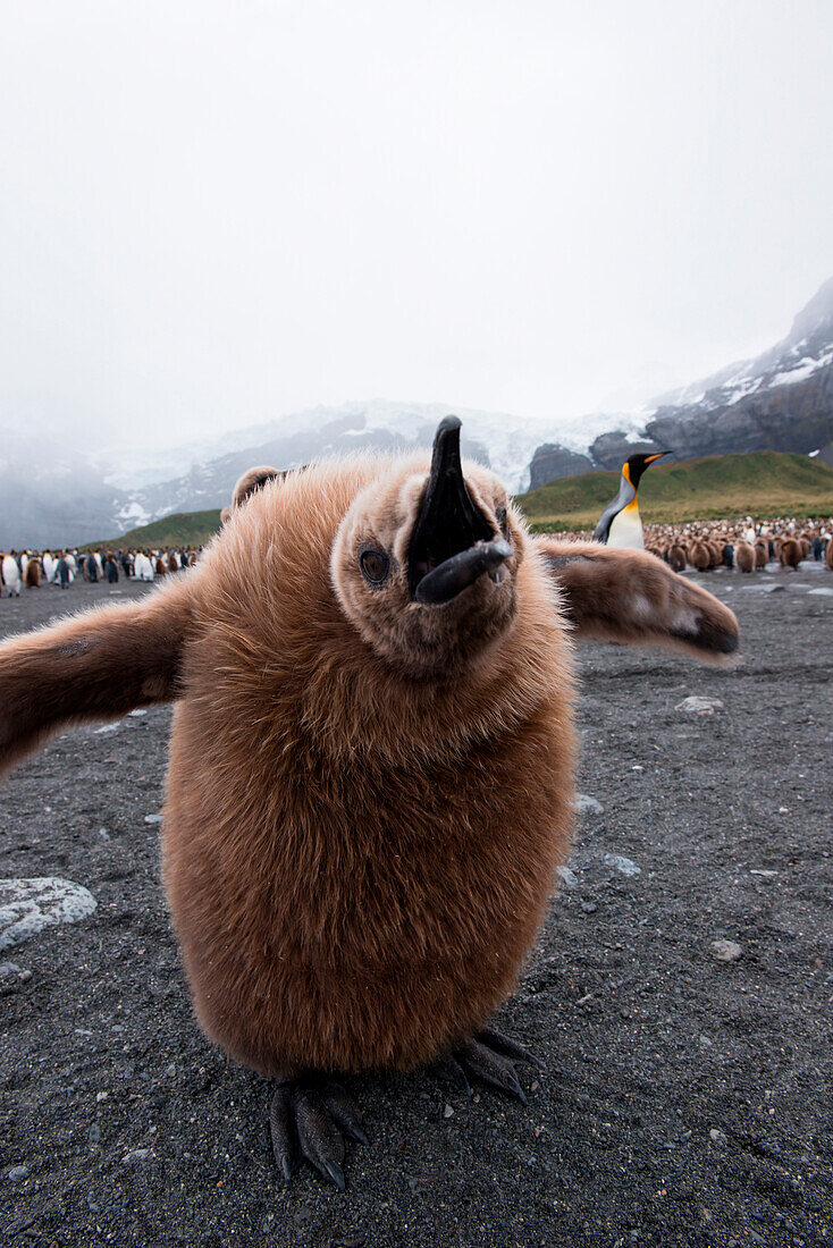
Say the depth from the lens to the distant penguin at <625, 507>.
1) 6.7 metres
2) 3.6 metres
2
